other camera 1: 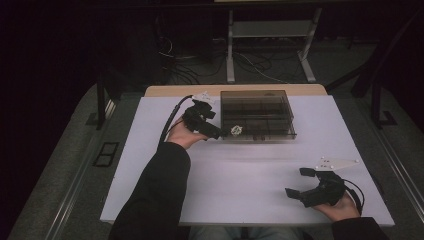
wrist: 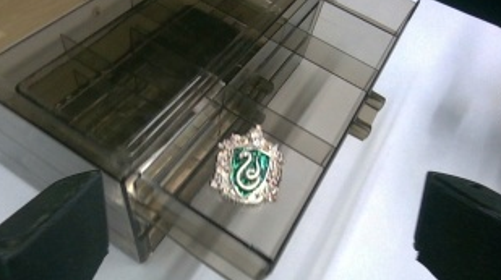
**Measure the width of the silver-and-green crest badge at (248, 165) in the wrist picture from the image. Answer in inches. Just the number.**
1.2

